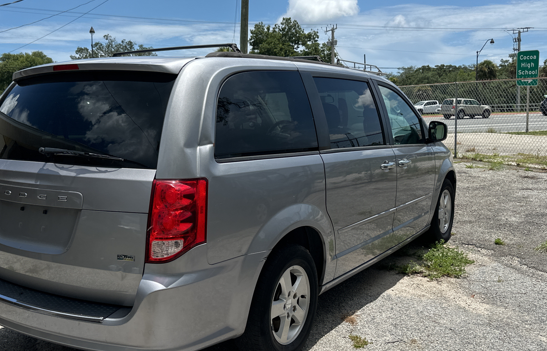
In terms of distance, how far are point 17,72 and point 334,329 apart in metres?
2.67

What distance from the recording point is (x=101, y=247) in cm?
244

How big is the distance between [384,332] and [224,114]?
6.48 feet

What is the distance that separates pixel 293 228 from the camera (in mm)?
3003

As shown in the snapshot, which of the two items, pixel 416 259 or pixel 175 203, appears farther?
pixel 416 259

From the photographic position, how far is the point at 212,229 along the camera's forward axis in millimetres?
2495

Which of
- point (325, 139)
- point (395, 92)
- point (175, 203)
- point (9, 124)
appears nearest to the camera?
point (175, 203)

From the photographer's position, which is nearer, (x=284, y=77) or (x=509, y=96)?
(x=284, y=77)

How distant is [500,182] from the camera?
1020 centimetres

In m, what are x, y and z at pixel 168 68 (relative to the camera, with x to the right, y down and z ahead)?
(-0.53, -0.54, 2.64)

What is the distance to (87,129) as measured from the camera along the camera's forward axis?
262 centimetres

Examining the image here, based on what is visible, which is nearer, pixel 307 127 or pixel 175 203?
pixel 175 203

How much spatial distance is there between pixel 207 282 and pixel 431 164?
327 cm

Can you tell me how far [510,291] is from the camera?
4548 millimetres

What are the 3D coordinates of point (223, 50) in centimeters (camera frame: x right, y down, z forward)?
(-33, -82, 346)

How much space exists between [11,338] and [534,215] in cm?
658

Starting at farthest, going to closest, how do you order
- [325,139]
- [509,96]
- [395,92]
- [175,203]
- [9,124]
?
1. [509,96]
2. [395,92]
3. [325,139]
4. [9,124]
5. [175,203]

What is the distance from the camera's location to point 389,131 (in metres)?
4.45

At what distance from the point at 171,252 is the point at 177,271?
0.09 meters

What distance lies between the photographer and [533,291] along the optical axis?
14.9ft

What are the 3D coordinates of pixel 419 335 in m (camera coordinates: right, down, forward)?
(0.99, 1.10, 3.65)

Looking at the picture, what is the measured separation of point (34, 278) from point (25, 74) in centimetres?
124

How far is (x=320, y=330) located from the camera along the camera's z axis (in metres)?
3.71
